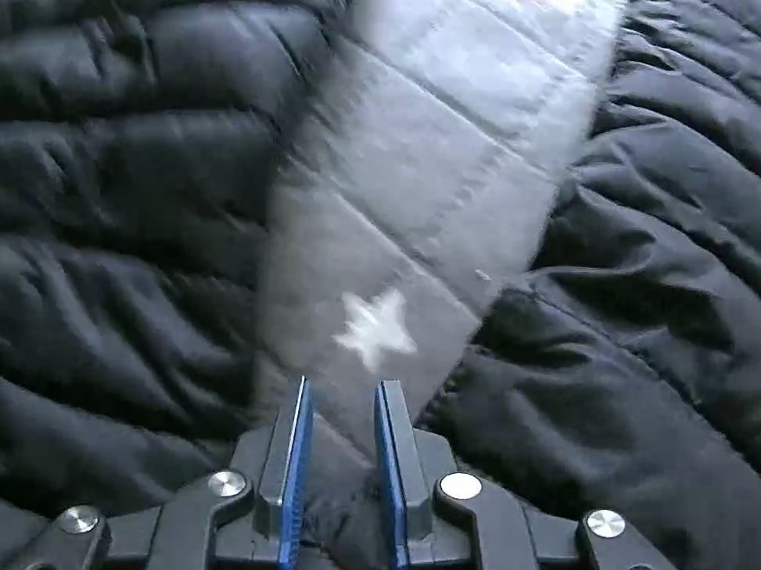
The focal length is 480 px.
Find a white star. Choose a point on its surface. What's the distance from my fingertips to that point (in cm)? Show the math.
Where the fingertips would meet: at (340, 392), depth ≈ 12.9 cm
White star: at (375, 326), depth ≈ 13.8 cm
Forward = object depth − fingertip depth = 13.8 − 12.9 = 0.9 cm
Right of the fingertips ≈ 1.0 cm
Down from the fingertips ≈ -1.7 cm
Straight-line distance = √(forward² + right² + down²) = √(0.9² + 1.0² + (-1.7)²) = 2.2 cm
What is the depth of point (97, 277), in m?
0.124
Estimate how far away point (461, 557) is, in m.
0.060
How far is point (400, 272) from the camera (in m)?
0.143
